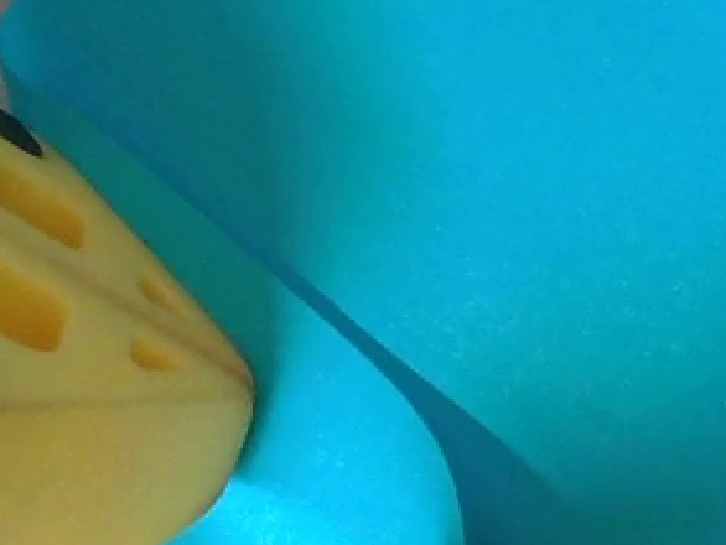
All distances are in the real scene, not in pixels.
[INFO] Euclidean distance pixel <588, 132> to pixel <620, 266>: 12 mm
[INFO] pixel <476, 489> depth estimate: 92 mm
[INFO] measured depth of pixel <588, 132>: 84 mm
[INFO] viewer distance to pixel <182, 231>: 107 mm
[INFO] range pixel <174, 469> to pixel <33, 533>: 16 mm
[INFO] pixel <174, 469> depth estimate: 94 mm
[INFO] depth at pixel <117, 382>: 84 mm
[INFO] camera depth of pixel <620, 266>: 83 mm
